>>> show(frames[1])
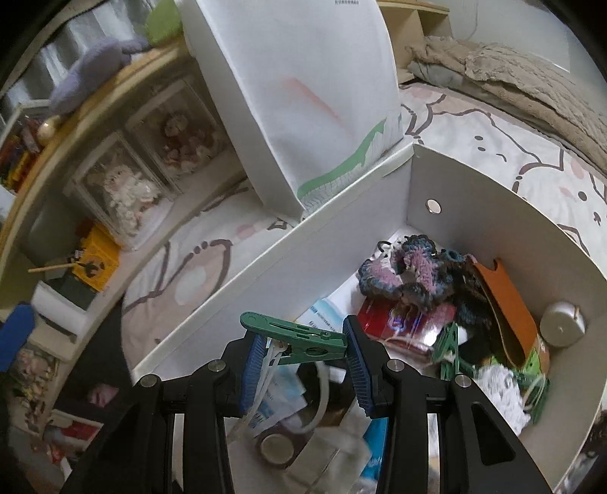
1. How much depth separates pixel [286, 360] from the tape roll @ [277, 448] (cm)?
approx. 3.6 cm
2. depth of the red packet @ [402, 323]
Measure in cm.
approx. 18.8 cm
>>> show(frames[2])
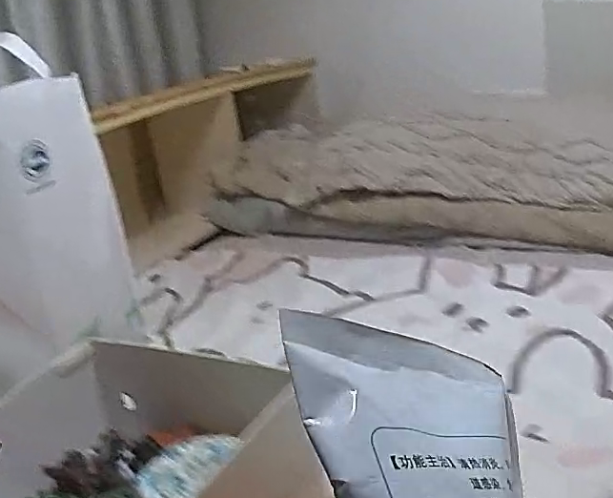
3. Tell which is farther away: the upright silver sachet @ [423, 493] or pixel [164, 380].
pixel [164, 380]
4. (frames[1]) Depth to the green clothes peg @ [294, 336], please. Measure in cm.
approx. 10.3 cm
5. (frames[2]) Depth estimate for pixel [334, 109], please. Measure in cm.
approx. 149.0 cm
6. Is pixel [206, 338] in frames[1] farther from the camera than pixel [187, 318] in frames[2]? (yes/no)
no
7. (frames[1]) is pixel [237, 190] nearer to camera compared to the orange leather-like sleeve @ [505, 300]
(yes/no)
no
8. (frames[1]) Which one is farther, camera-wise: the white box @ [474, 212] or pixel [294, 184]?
pixel [294, 184]
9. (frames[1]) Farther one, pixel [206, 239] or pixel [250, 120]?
pixel [206, 239]
